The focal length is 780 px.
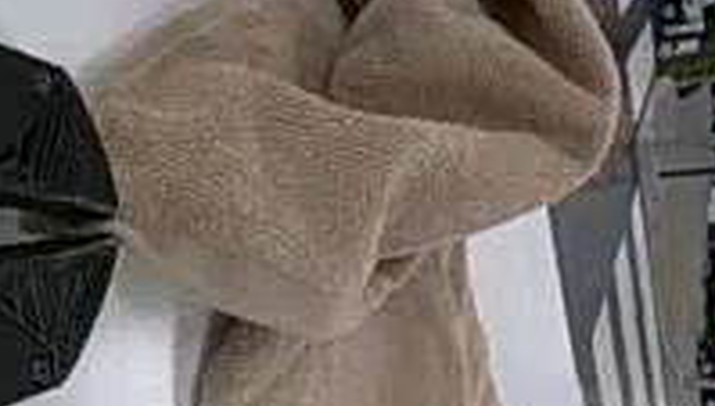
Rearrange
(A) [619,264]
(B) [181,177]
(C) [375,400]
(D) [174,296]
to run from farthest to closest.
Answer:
(A) [619,264] > (C) [375,400] > (D) [174,296] > (B) [181,177]

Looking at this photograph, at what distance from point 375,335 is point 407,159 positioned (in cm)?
14.0

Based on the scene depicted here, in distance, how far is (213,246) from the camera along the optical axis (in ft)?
0.71

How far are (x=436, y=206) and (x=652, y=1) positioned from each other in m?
8.69

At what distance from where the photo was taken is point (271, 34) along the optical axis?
28.6 cm

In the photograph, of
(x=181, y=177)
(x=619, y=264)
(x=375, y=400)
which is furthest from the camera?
(x=619, y=264)

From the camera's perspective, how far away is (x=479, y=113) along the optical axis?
28.3cm

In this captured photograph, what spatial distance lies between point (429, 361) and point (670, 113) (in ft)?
27.31

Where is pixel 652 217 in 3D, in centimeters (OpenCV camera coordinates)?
(263.5, 13.1, 688.0)

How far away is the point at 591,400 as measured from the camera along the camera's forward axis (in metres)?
4.41

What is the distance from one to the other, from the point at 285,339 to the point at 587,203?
4678mm

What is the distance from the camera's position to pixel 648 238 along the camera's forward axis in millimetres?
6576

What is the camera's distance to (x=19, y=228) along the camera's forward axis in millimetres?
212

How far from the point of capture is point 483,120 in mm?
284

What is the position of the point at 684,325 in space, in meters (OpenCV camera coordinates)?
(3.587, 1.342, 8.386)

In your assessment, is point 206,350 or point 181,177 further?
point 206,350

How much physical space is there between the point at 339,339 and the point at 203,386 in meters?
0.09

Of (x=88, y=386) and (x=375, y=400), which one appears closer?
(x=88, y=386)

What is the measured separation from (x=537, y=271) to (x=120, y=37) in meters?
0.46

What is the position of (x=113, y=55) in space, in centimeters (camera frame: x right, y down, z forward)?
(-7.6, -4.6, 24.5)

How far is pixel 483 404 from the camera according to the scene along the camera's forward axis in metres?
0.48

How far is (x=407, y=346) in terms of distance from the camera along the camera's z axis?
14.33 inches

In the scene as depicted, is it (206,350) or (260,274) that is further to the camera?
(206,350)
